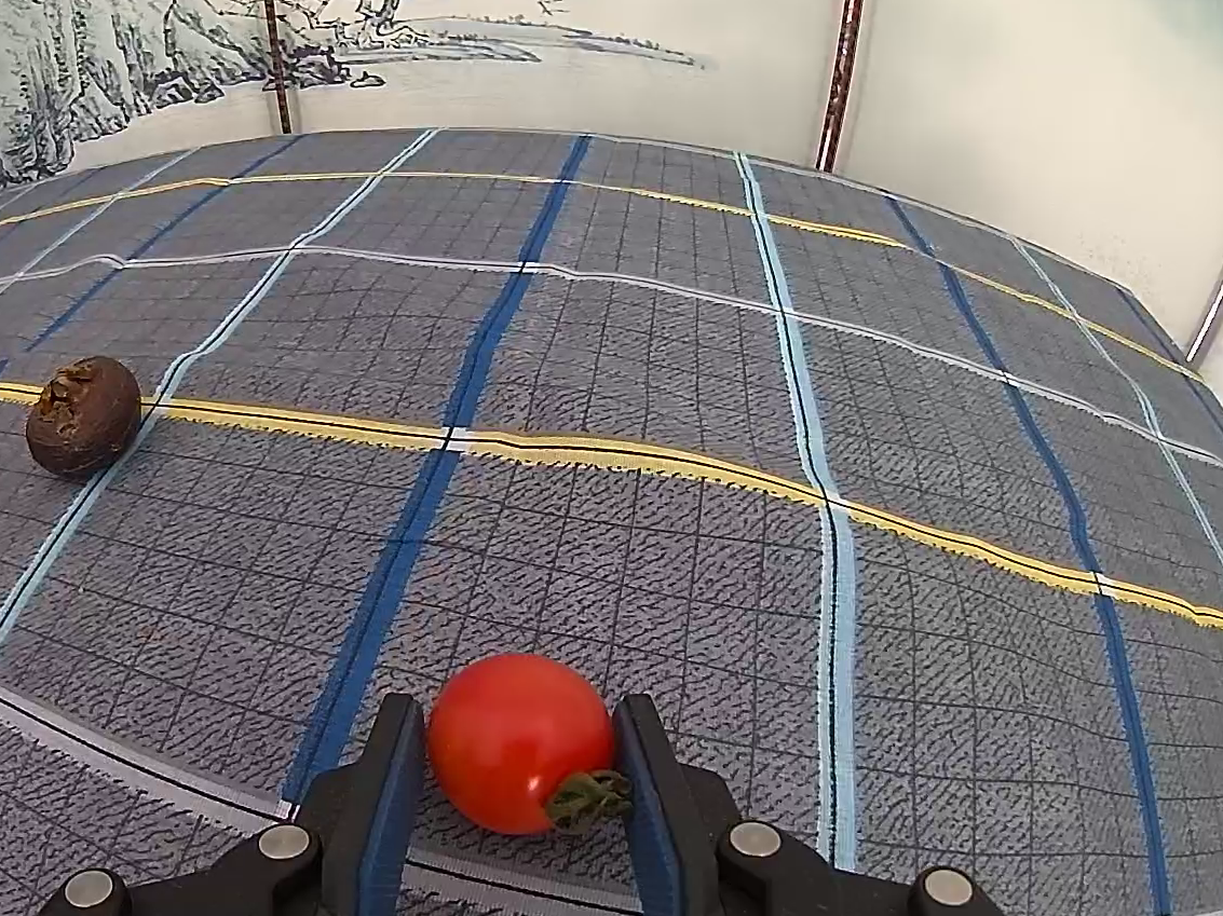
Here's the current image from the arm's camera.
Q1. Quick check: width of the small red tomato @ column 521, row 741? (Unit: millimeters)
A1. 30 mm

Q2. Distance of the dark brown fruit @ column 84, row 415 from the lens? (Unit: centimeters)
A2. 16.5 cm

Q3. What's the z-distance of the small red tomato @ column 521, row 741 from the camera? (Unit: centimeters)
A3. 10.0 cm

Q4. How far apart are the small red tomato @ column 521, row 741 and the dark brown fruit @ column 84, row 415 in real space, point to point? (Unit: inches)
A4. 6.3 in

